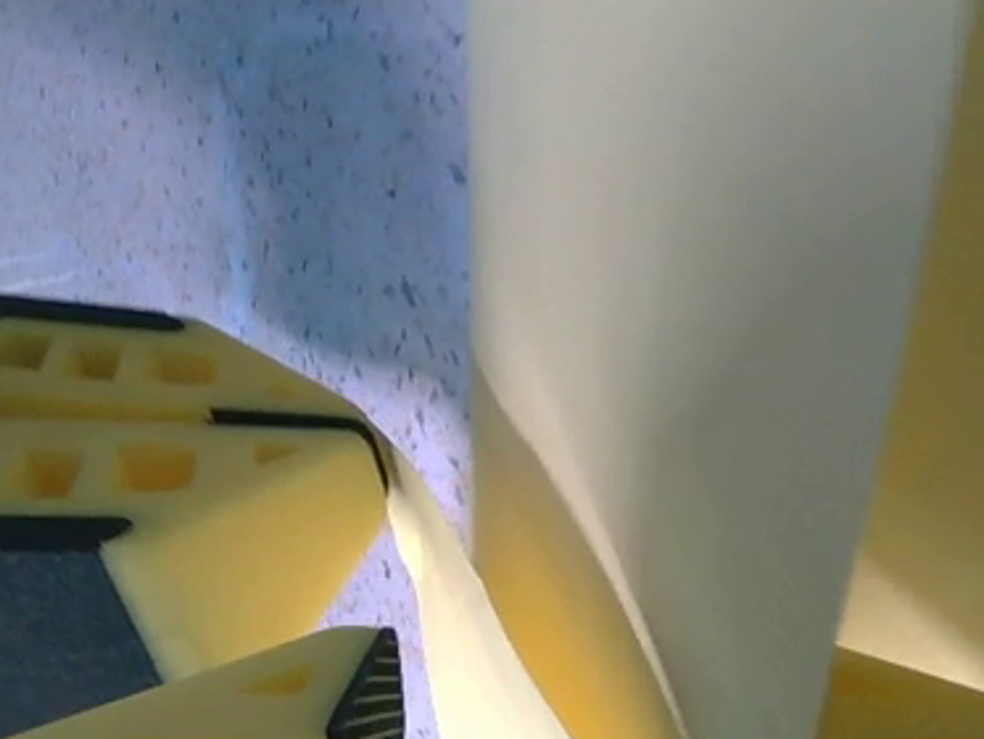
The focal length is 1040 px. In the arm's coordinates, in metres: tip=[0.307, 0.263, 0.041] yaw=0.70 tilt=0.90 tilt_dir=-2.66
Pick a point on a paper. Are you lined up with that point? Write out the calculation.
Paper: at (721, 46)
Going straight down, the gripper lands at: (754, 571)
Error right in the picture ≈ -0.011 m
Error up in the picture ≈ 0.054 m
Picture right, in the arm's axes = (cos(yaw), sin(yaw)) = (cos(0.70), sin(0.70)) = (0.765, 0.644)
Picture up, in the arm's axes = (-sin(yaw), cos(yaw)) = (-0.644, 0.765)
Move = error right · picture right + error up · picture up = -0.011 · (0.765, 0.644) + 0.054 · (-0.644, 0.765) = (-0.043, 0.034) m
Goal = tip + move = (0.307, 0.263) + (-0.043, 0.034) = (0.264, 0.297) m
Distance to move = √((-0.043)² + 0.034²) = 0.055 m
Lined up (within 0.02 m)? 0.055 ≥ 0.02, so no
